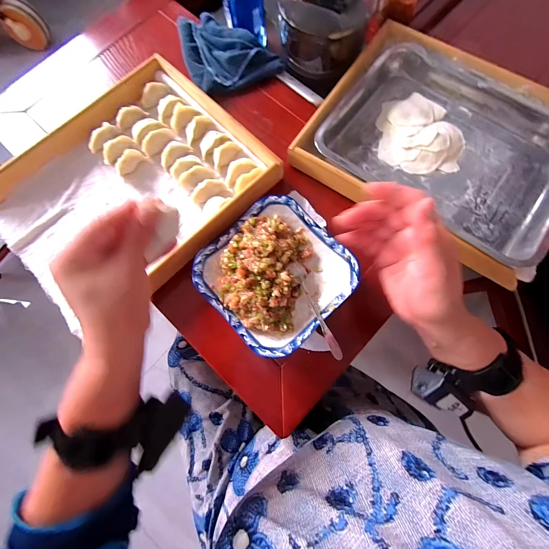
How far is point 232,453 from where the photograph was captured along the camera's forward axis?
431 millimetres

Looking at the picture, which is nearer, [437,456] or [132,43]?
[437,456]

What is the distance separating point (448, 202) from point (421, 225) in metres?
0.251

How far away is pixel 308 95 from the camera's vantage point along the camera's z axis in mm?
471

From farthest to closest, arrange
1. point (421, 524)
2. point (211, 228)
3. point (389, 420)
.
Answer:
point (211, 228)
point (389, 420)
point (421, 524)

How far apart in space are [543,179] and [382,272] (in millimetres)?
346

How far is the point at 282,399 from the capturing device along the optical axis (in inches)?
13.77

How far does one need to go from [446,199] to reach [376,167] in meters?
0.116

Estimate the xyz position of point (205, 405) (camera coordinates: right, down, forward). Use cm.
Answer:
(-11.9, 22.5, 44.9)

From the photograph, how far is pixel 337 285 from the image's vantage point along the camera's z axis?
35.7 centimetres

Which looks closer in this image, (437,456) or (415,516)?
(415,516)

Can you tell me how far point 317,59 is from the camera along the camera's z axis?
1.503 feet

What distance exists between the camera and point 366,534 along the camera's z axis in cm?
18.8

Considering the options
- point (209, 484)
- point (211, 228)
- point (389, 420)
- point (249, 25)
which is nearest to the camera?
point (389, 420)

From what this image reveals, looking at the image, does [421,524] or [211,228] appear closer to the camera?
[421,524]

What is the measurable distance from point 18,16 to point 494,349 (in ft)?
7.349

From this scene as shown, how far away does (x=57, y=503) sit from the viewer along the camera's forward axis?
0.663 feet

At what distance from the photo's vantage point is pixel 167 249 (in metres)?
0.259

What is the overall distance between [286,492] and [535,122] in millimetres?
605

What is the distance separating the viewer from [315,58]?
0.445m

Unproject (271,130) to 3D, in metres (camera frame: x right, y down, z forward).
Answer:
(-0.004, -0.248, 0.451)

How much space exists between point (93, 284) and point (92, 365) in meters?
0.063

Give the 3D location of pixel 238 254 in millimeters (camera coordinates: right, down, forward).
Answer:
(-49, -27, 355)
